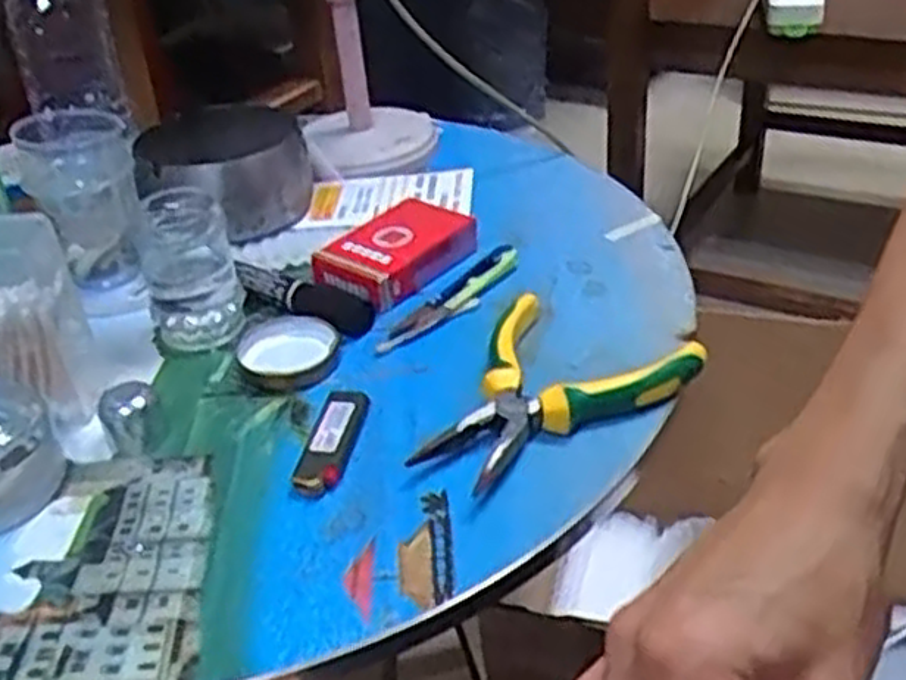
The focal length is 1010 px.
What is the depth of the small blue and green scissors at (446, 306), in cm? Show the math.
Edges: (381, 354), (518, 250)
True span across the view ~ 9.6 cm
Span in pixels = sqrt((518 - 381)**2 + (354 - 250)**2) = 172 px
Distance = focal length * true span / span in pixels = 1010 * 9.6 / 172 = 56.4 cm
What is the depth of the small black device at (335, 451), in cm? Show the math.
Edges: (354, 391), (309, 497)
True span across the view ~ 5.4 cm
Span in pixels = sqrt((354 - 309)**2 + (497 - 391)**2) = 115 px
Distance = focal length * true span / span in pixels = 1010 * 5.4 / 115 = 47.4 cm
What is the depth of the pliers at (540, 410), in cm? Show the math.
Edges: (406, 465), (705, 348)
True span across the view ~ 15.1 cm
Span in pixels = sqrt((705 - 406)**2 + (465 - 348)**2) = 321 px
Distance = focal length * true span / span in pixels = 1010 * 15.1 / 321 = 47.5 cm
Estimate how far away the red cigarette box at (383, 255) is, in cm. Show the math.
Edges: (339, 289), (466, 214)
True span across the view ~ 8.7 cm
Span in pixels = sqrt((466 - 339)**2 + (289 - 214)**2) = 147 px
Distance = focal length * true span / span in pixels = 1010 * 8.7 / 147 = 59.8 cm
